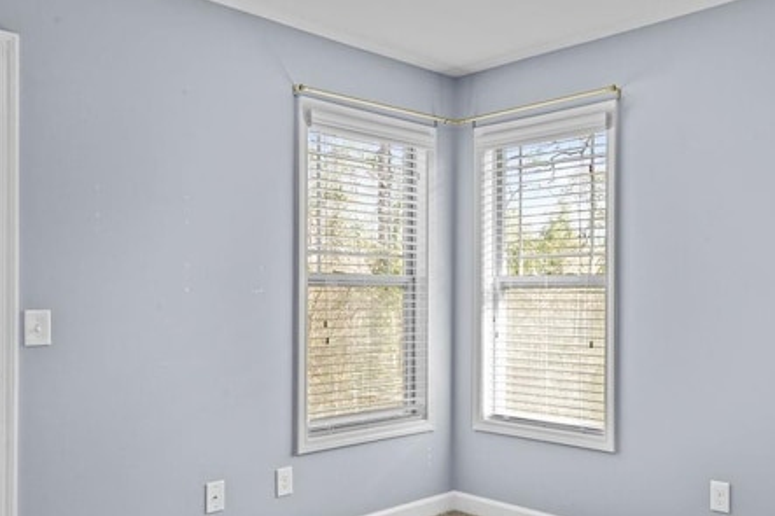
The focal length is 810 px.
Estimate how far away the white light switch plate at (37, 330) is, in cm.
275.8
